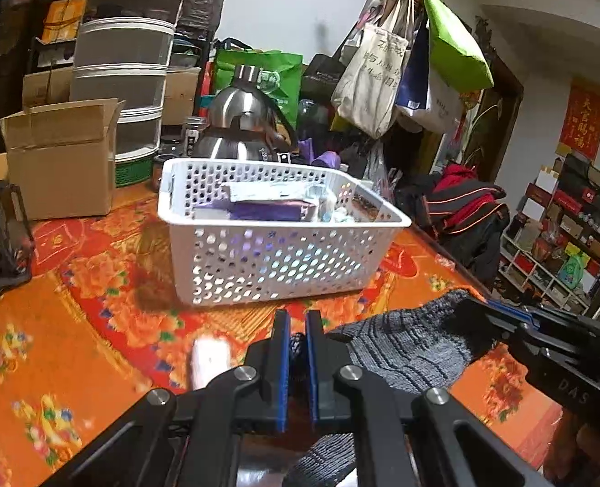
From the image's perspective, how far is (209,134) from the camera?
0.48 metres

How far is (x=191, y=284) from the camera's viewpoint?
0.896ft

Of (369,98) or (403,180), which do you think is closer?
(369,98)

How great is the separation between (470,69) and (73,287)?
1.09 m

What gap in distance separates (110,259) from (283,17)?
1.46 metres

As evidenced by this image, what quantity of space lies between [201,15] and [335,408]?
45.90 inches

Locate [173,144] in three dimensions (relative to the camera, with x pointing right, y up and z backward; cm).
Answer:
(-27.8, 22.0, -54.6)

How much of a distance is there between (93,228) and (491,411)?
2.114 feet

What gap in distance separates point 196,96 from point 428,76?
0.82 m

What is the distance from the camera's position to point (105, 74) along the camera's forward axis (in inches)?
14.54

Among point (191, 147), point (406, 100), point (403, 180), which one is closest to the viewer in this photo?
point (191, 147)

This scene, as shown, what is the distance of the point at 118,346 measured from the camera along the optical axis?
228mm

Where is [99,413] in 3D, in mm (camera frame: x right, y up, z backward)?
(-173, -148, -160)

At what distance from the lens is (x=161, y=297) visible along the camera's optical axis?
303 mm

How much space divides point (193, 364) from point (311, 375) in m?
0.18

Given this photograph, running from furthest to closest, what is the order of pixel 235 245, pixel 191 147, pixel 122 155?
pixel 191 147 → pixel 122 155 → pixel 235 245

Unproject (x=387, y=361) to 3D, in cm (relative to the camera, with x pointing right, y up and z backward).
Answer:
(4.7, -6.4, -13.7)

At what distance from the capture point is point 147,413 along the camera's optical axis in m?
0.06

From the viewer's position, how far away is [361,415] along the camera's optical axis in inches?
2.40

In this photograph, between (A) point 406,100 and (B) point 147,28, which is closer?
(B) point 147,28

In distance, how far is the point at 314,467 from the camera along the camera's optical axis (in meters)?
0.10

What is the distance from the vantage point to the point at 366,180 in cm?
85.2

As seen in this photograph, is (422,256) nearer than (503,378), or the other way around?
(503,378)
